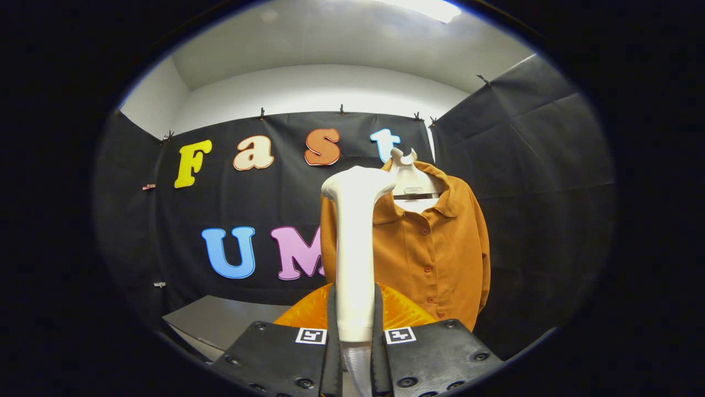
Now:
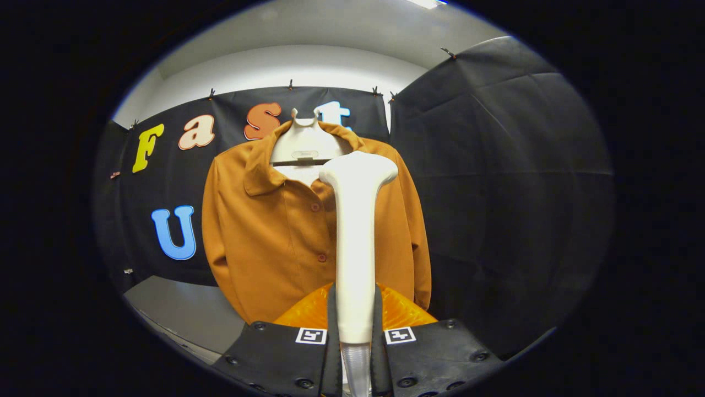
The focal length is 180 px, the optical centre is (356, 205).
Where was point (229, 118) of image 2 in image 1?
[287, 141]
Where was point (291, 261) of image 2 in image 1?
[407, 274]
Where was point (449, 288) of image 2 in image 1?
[493, 294]
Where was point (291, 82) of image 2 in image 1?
[341, 107]
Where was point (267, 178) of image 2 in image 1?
[393, 210]
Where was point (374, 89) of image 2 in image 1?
[416, 115]
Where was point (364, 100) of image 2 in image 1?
[410, 126]
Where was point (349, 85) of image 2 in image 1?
[394, 111]
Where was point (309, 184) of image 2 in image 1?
[421, 214]
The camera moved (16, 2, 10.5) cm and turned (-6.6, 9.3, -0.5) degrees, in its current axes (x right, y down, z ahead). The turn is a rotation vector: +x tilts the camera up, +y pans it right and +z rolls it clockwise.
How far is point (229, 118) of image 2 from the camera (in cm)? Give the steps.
Same point in image 1: (287, 141)
Lens distortion: too large to triangulate
Depth by eye ≈ 68.3 cm
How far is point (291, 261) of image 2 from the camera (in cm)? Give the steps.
Same point in image 1: (407, 274)
Lens distortion: too large to triangulate
Depth by eye ≈ 28.2 cm
